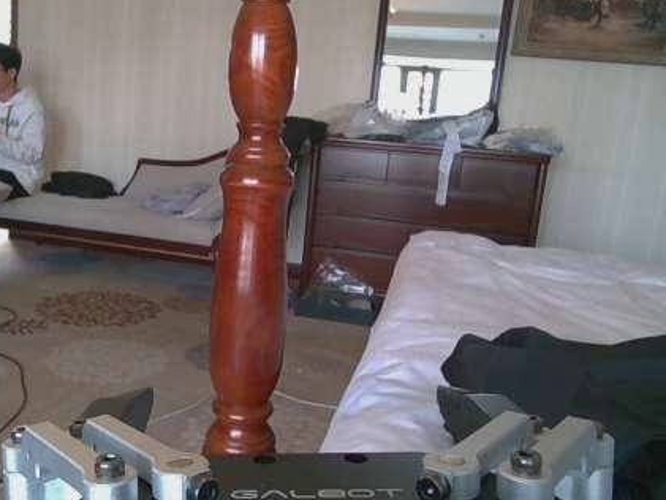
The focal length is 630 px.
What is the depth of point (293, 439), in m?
1.843
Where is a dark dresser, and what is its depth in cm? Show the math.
Pixel: (372, 189)
Endpoints: (309, 211), (536, 229)
Span in the image = sqrt((536 - 309)^2 + (229 - 211)^2) = 228 px
Actual span ≈ 113.9 cm
Depth = focal length * actual span / span in the image = 630 * 113.9 / 228 = 314.7 cm
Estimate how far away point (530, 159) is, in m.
2.995
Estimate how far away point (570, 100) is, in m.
3.358
